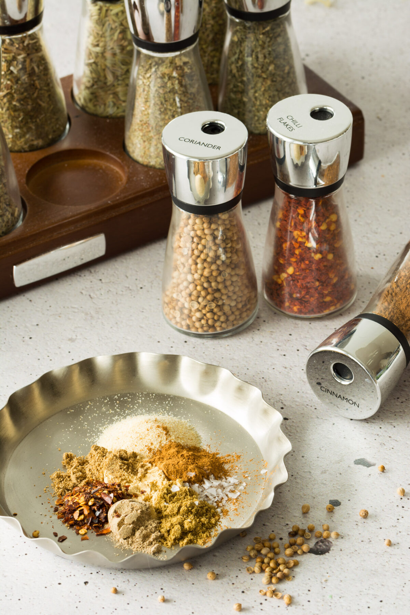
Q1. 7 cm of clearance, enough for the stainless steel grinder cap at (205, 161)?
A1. yep

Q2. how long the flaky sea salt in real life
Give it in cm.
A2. 2.7 cm

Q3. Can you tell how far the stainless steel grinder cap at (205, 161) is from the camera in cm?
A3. 50.6 cm

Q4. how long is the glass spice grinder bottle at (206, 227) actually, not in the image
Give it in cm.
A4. 10.6 cm

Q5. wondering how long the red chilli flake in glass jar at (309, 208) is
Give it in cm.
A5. 10.7 cm

